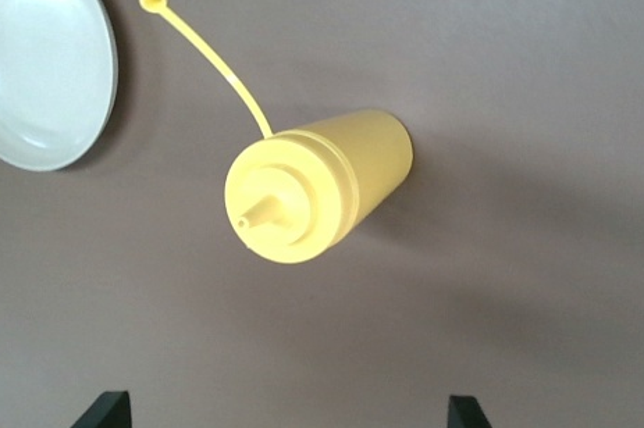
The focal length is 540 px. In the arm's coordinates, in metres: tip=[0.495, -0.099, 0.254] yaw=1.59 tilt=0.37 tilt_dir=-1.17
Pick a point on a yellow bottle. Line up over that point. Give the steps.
Yellow bottle: at (312, 188)
Where the gripper would land: (428, 208)
Gap right in the image ≈ -0.028 m
Gap up in the image ≈ 0.048 m
Image right, in the arm's axes = (cos(yaw), sin(yaw)) = (cos(1.59), sin(1.59)) = (-0.019, 1.000)
Image up, in the arm's axes = (-sin(yaw), cos(yaw)) = (-1.000, -0.019)
Move = gap right × image right + gap up × image up = -0.028 × (-0.019, 1.000) + 0.048 × (-1.000, -0.019) = (-0.047, -0.029) m
New position = tip + move = (0.495, -0.099) + (-0.047, -0.029) = (0.448, -0.128) m
Distance to move = √((-0.047)² + (-0.029)²) = 0.055 m
Lined up already (within 0.02 m)? 0.055 ≥ 0.02, so no
